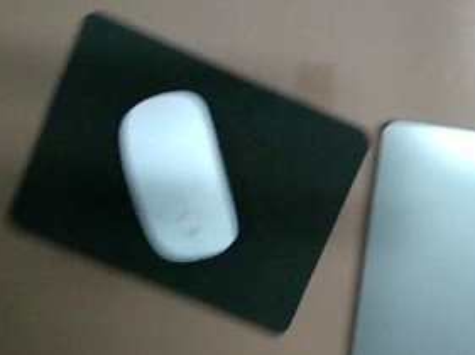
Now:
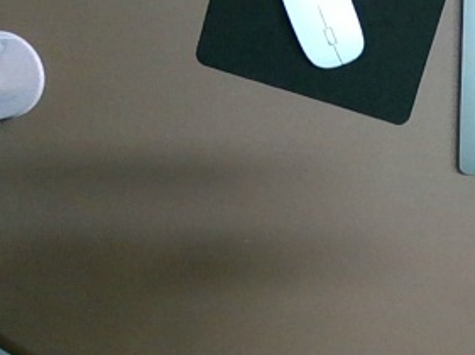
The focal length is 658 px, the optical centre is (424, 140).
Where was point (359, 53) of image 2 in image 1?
[227, 245]
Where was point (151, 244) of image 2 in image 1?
out of view
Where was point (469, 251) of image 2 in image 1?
out of view
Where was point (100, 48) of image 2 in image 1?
out of view
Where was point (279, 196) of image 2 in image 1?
out of view
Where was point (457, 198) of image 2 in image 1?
out of view
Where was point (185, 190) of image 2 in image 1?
out of view
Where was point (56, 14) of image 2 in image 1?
out of view
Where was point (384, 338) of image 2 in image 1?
out of view
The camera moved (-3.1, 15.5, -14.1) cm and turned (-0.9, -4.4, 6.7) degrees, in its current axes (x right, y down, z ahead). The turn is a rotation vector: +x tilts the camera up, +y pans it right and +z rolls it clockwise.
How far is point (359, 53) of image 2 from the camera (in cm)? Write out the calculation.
In image 1: (227, 245)
Lens distortion: small
Without the rotation = (227, 245) rotated by (0.9, 4.4, -6.7) degrees = (294, 251)
Disparity in y = 251 − 53 = 198 px
Pixels from centre = 251 − 140 = 111 px
Depth = (focal length × move down − pixels from centre × move ahead) ÷ disparity = (658 × 15.5 − 111 × (-14.1)) ÷ 198 = (10199 − (-1565.1)) ÷ 198 = 11764.1 ÷ 198 = 59.4 cm
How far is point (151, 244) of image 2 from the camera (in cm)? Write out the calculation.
In image 1: out of view, so can't triangulate
Depth by eye ≈ 63.4 cm
